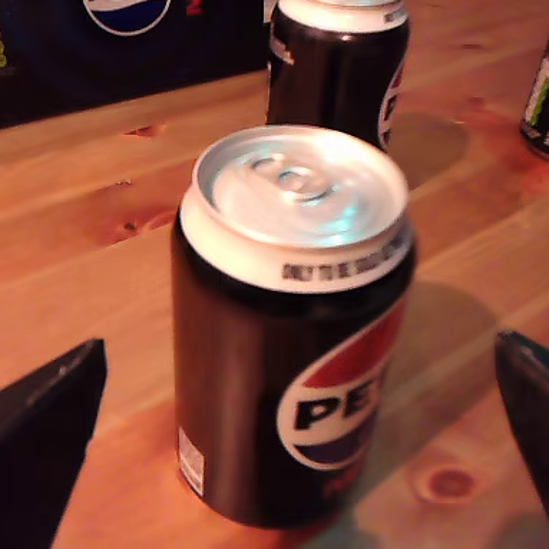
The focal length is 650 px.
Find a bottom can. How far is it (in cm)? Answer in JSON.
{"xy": [293, 254], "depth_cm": 14.5}
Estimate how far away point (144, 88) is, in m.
0.431
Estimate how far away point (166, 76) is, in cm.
43.7
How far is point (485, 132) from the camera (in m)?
0.431
